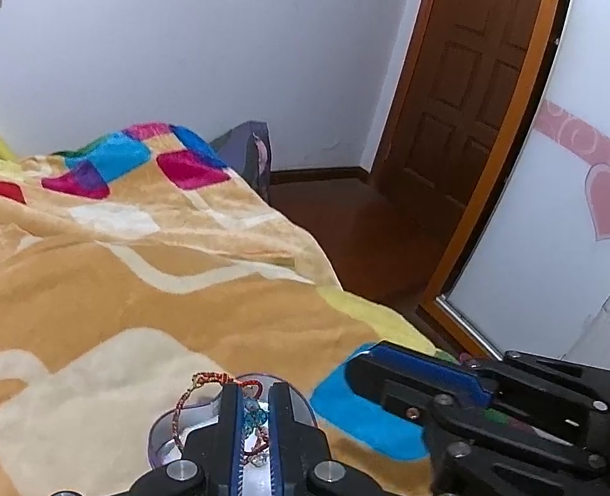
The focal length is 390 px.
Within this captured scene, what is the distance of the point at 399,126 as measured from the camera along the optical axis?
2078mm

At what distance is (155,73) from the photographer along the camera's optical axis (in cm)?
127.4

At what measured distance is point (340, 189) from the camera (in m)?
2.19

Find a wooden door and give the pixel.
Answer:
[464,51]

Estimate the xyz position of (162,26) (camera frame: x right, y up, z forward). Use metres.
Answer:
(-0.484, 0.831, 1.178)

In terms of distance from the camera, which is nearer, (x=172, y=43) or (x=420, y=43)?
(x=172, y=43)

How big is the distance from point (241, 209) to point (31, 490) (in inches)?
21.34

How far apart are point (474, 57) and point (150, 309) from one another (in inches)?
75.73

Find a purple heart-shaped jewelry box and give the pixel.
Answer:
(163, 433)

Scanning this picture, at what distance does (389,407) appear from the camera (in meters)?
0.14

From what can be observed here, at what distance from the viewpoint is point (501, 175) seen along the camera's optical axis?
105.1cm

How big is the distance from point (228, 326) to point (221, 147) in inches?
50.37

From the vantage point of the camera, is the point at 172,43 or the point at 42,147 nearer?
the point at 42,147

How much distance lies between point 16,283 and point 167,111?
1.32 meters

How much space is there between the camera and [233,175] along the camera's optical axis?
70.6 cm

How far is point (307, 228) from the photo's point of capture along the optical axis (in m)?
1.72

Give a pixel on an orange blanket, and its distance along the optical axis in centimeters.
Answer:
(37, 296), 24.7 centimeters

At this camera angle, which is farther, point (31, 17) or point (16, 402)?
point (31, 17)

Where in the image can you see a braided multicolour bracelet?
(198, 390)

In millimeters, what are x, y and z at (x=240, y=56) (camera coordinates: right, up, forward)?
(-244, 803, 1454)

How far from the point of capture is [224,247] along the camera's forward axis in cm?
54.2
